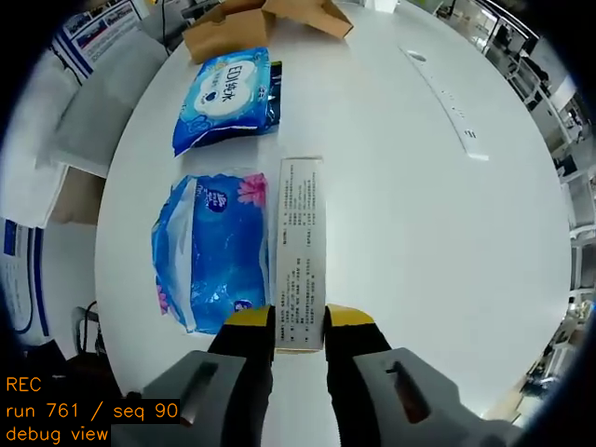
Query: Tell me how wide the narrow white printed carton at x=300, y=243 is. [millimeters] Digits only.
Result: 25
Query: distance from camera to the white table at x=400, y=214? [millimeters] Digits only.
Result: 169
